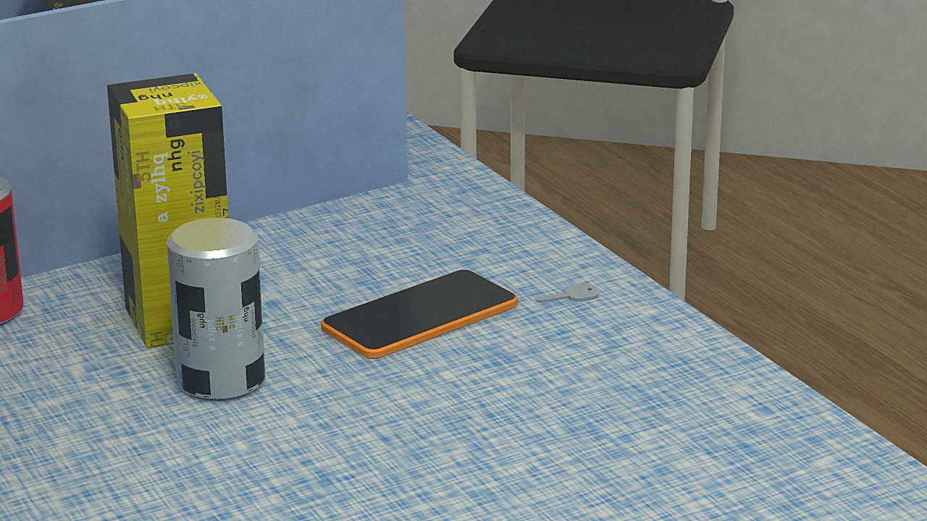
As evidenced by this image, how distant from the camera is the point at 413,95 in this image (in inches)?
180.17

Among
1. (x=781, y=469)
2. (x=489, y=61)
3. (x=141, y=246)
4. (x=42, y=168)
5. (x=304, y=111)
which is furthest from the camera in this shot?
(x=489, y=61)

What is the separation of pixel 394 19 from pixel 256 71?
0.137 metres

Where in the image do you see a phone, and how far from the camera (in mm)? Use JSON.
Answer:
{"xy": [418, 313], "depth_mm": 1671}

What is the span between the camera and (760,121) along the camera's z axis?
4.399 metres

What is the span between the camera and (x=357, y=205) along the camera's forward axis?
6.173 ft

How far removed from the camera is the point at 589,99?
4.475 meters

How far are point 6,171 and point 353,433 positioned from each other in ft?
1.307

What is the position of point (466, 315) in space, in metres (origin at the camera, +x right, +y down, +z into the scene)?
(0.002, 0.043, 1.668)

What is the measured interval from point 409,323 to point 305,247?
0.184 meters

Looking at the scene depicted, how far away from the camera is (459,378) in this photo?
1592mm

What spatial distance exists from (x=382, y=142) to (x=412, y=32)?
264.2cm

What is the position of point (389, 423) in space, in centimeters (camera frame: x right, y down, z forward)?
(-5.4, 11.8, 153.1)

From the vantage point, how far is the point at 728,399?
1.561 meters

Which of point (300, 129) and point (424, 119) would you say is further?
point (424, 119)

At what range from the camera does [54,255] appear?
1.762 metres

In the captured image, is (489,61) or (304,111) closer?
(304,111)

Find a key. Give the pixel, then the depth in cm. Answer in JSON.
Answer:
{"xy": [573, 294], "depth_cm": 171.2}

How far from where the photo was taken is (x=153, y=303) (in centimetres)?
162.4
